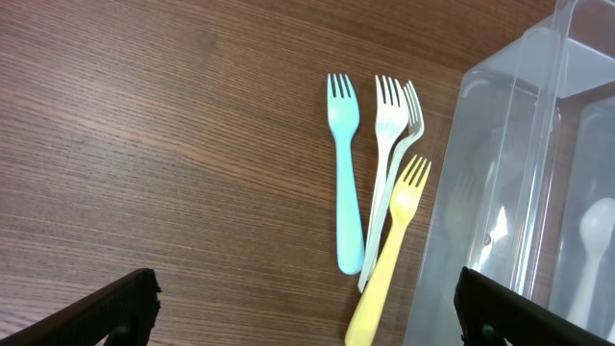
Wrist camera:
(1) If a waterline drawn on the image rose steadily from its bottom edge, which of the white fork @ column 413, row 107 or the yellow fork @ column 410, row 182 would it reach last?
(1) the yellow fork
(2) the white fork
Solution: (2)
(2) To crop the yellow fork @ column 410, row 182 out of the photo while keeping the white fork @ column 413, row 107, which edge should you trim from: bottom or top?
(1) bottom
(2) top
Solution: (1)
